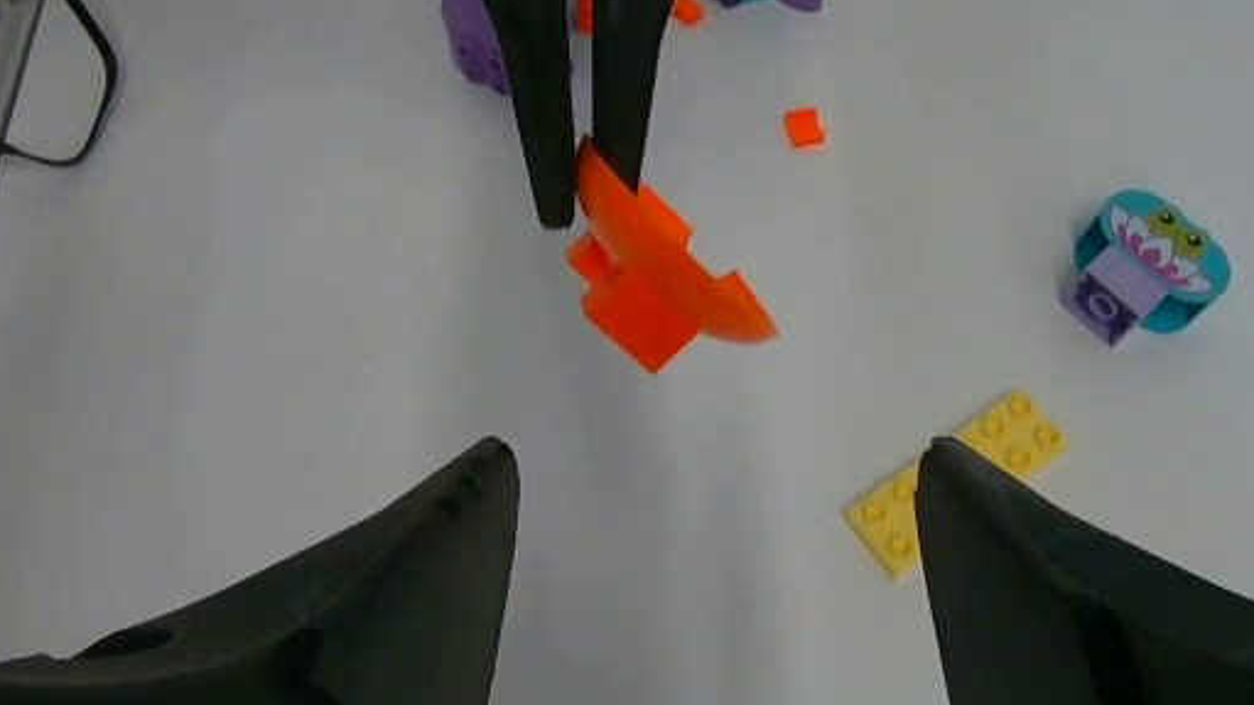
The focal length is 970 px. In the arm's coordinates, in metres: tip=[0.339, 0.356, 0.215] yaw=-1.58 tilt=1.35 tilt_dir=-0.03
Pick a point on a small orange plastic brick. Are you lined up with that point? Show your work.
Small orange plastic brick: pixel (806, 131)
Going straight down, the gripper lands at: (672, 690)
Offset right in the picture: about 0.059 m
Offset up in the picture: about 0.253 m
Picture right, in the arm's axes = (cos(yaw), sin(yaw)) = (cos(-1.58), sin(-1.58)) = (-0.009, -1.000)
Picture up, in the arm's axes = (-sin(yaw), cos(yaw)) = (1.000, -0.009)
Move = offset right * picture right + offset up * picture up = 0.059 * (-0.009, -1.000) + 0.253 * (1.000, -0.009) = (0.252, -0.061) m
New position = tip + move = (0.339, 0.356) + (0.252, -0.061) = (0.591, 0.295) m
Distance to move = sqrt(0.252^2 + (-0.061)^2) = 0.259 m
Lined up (within 0.02 m)? 0.259 >= 0.02, so no
